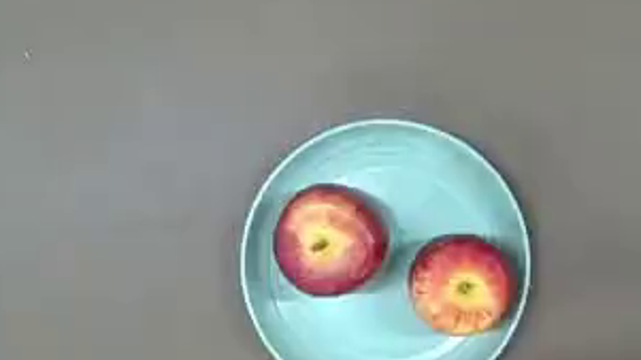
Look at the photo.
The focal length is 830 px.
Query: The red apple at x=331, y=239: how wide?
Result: 7.0 cm
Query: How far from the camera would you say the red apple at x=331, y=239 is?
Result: 52.5 cm
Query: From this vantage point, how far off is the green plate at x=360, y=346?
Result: 59.3 cm
